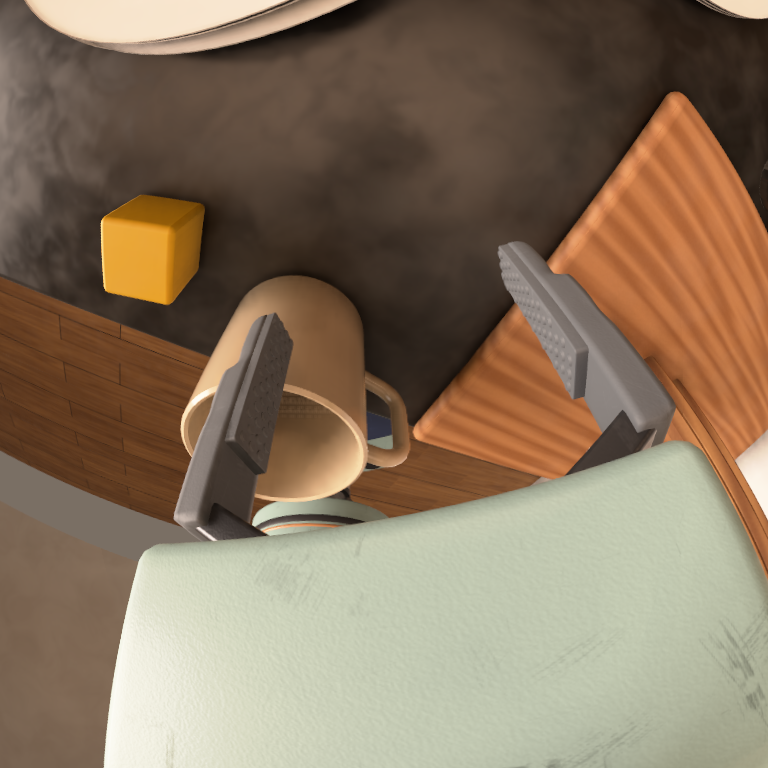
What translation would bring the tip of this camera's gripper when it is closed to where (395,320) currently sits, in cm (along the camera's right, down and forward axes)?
(0.6, -1.4, 13.8)

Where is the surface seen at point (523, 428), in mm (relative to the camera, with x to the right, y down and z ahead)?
(126, 40, 328)

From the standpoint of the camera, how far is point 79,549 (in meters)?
2.684

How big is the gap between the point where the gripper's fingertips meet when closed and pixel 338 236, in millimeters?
116

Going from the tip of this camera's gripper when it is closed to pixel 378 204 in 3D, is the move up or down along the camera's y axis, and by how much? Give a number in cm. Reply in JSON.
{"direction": "up", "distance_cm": 7.7}

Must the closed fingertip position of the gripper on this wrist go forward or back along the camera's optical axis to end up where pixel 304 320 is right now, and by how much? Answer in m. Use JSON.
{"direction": "forward", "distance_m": 0.068}

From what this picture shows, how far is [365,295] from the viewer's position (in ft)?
0.835

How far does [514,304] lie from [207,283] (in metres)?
0.217

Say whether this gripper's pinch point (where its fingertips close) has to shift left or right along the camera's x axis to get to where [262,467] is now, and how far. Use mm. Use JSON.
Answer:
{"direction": "left", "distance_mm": 35}

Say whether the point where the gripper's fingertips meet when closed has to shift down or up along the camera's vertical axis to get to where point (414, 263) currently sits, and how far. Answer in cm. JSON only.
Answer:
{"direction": "up", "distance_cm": 4.7}

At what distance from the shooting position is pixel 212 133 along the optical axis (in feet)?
0.568

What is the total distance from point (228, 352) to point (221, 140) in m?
0.128

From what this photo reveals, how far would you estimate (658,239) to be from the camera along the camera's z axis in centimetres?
20.5

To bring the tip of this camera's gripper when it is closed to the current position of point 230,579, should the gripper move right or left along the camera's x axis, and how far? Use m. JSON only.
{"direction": "left", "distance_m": 0.022}

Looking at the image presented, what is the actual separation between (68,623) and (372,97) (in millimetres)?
4221

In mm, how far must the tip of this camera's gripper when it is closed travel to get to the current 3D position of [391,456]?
118

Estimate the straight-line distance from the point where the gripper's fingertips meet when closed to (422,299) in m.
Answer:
0.132

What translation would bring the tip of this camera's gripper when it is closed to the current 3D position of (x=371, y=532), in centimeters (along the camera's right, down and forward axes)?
(-0.3, 4.9, -8.8)

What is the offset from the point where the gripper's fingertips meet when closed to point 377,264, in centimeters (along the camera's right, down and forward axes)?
(-0.6, -4.6, 10.8)

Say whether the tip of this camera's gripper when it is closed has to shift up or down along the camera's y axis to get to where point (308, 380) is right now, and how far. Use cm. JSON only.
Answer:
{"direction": "down", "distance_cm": 3.0}
